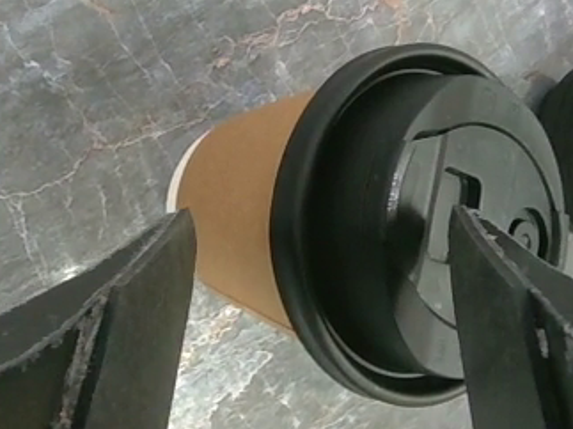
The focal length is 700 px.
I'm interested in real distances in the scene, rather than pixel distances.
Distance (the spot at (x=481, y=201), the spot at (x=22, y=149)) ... 5.1 inches.
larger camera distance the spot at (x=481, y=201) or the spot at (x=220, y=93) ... The spot at (x=220, y=93).
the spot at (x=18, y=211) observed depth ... 8.1 inches.
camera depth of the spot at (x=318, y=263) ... 5.9 inches.
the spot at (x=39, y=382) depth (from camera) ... 2.9 inches.
